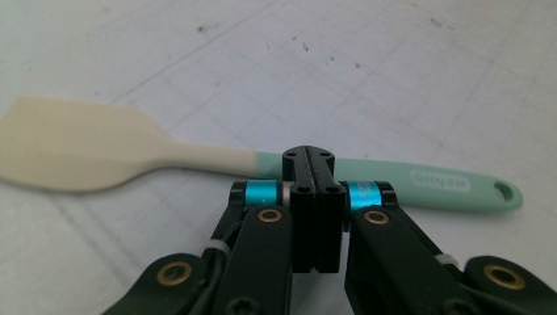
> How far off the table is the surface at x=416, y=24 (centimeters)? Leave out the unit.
0.0
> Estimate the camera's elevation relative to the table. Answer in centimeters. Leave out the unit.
10.2
